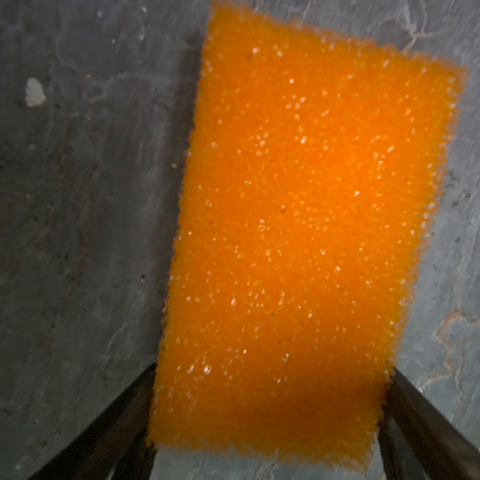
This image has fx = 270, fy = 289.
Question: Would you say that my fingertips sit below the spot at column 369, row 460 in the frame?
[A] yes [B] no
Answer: B

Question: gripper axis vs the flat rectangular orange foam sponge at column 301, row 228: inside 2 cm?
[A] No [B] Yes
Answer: A

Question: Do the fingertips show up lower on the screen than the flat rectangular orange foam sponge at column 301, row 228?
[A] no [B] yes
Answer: B

